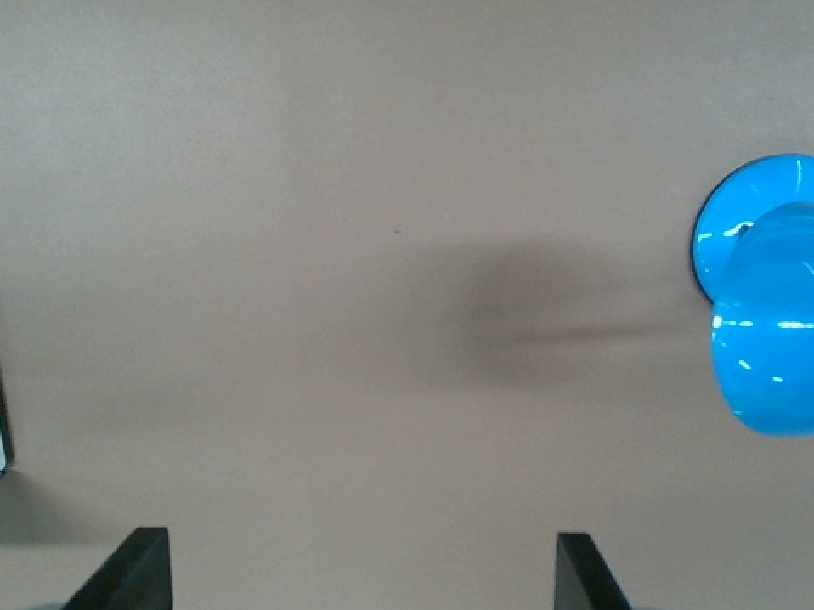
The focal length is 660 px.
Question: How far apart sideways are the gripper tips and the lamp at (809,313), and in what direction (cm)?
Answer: 19.2 cm to the right

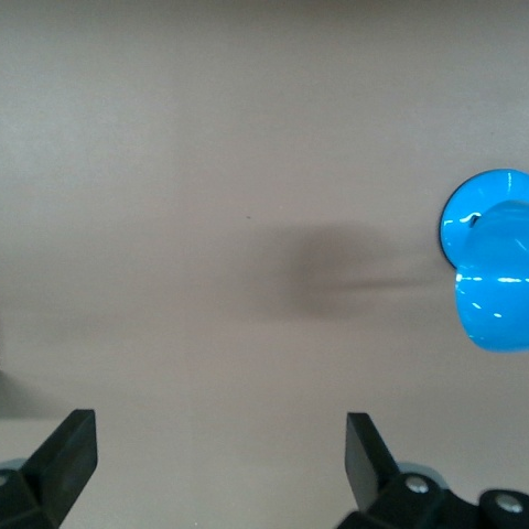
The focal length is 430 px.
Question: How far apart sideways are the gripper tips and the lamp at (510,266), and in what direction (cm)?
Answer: 19.4 cm to the right

